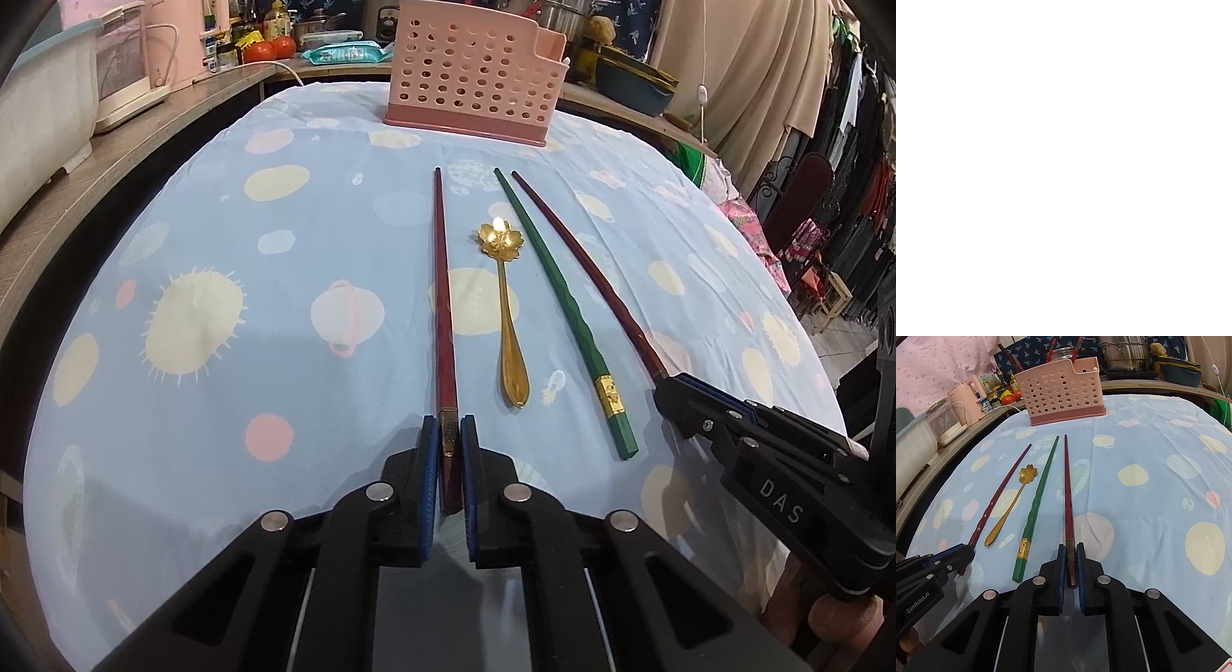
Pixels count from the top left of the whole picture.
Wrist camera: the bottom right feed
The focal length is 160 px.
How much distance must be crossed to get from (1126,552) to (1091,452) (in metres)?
0.145

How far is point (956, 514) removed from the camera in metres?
0.213

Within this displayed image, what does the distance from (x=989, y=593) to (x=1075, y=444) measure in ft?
0.740

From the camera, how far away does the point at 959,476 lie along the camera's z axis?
1.013 ft

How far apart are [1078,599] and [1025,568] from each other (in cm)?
5.2

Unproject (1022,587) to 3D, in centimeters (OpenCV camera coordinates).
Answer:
(-2.0, 4.0, 6.7)

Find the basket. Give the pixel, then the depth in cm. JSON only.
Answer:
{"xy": [1063, 395], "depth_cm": 29.2}

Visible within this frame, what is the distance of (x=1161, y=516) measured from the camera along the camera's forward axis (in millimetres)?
121

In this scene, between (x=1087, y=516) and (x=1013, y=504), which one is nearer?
(x=1087, y=516)

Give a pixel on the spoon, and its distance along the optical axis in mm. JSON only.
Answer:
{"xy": [1011, 506], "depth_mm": 184}

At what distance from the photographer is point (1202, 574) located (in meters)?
0.078

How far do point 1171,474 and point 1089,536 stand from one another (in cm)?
11.5

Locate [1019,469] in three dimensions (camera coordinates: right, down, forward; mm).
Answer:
(-67, -53, 234)

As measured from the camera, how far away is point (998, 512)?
183 millimetres

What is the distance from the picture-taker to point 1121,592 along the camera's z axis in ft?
0.201

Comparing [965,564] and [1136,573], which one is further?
[965,564]

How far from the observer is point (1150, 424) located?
0.229 m

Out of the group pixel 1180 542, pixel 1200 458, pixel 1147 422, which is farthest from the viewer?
pixel 1147 422

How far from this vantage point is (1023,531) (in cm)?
15.4
